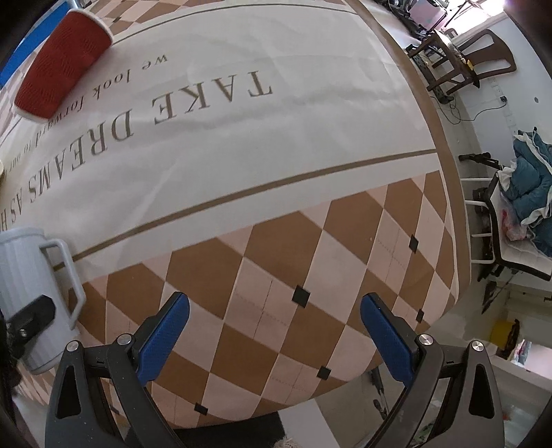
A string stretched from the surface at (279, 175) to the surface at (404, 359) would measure 135 mm.
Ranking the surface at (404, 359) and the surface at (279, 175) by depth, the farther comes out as the surface at (279, 175).
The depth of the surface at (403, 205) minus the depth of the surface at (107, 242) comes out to 42 mm.
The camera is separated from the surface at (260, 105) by 144 mm.
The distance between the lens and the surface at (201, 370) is 144 mm.
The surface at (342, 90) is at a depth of 155 mm.
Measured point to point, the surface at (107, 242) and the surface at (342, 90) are 237 mm apart.
